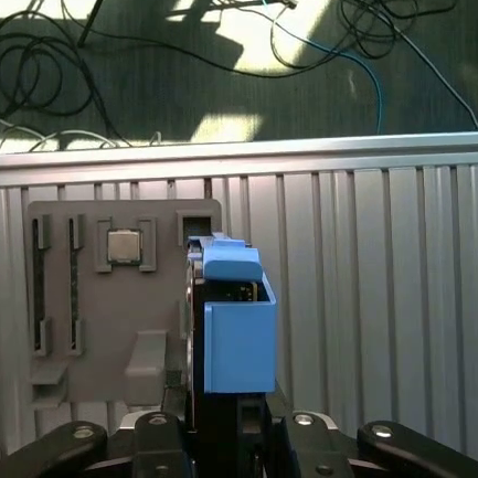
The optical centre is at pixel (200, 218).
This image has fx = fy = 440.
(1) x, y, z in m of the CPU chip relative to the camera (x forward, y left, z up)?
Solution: (0.457, 0.079, -0.030)
